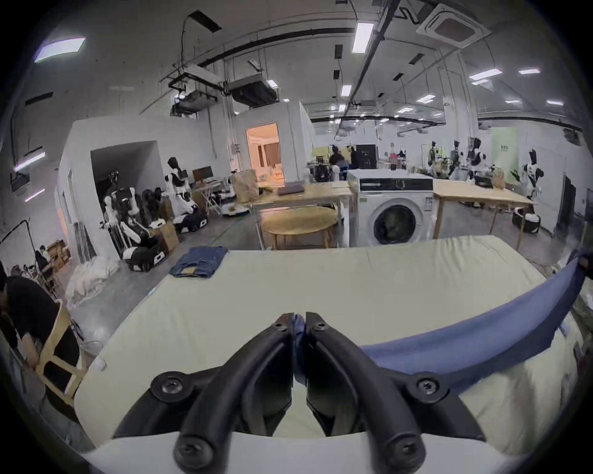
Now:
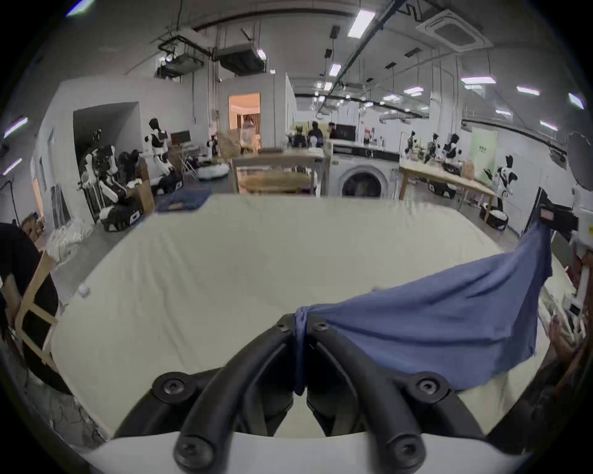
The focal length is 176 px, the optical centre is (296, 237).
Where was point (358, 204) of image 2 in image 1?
[395, 256]
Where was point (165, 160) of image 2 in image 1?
[187, 198]
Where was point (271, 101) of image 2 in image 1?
[289, 130]
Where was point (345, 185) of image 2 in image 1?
[376, 221]
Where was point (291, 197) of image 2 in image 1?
[317, 251]
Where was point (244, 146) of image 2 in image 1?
[263, 187]
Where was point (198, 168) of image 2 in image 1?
[222, 204]
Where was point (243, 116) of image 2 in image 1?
[263, 146]
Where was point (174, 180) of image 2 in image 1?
[198, 218]
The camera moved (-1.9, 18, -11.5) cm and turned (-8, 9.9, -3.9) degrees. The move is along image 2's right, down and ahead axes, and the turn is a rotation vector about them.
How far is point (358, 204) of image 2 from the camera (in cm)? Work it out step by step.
Same point in image 1: (395, 256)
Lens distortion: too large to triangulate
Depth: about 88.4 cm
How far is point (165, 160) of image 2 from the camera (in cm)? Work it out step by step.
Same point in image 1: (187, 198)
Lens distortion: too large to triangulate
Depth: about 261.3 cm
